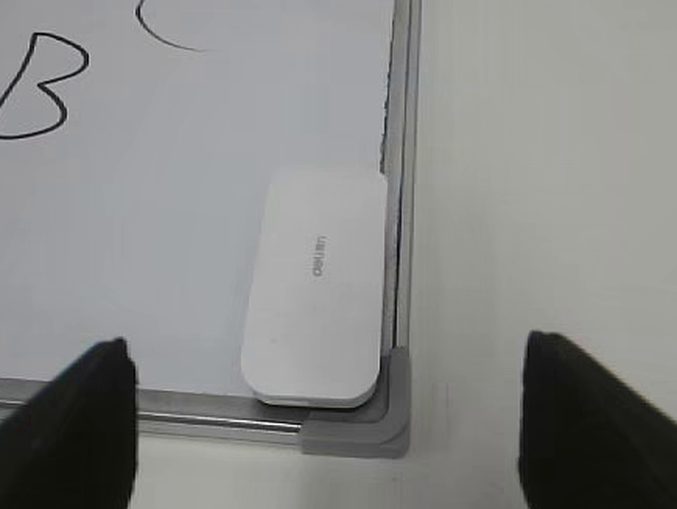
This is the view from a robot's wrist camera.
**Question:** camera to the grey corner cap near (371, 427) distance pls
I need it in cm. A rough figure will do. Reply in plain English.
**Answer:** Maybe 33 cm.

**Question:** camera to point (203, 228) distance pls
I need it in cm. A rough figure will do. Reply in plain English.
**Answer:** Maybe 40 cm.

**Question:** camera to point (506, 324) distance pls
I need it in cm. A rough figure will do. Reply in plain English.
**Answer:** Maybe 37 cm.

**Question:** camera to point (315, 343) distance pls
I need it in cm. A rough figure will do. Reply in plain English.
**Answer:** Maybe 34 cm.

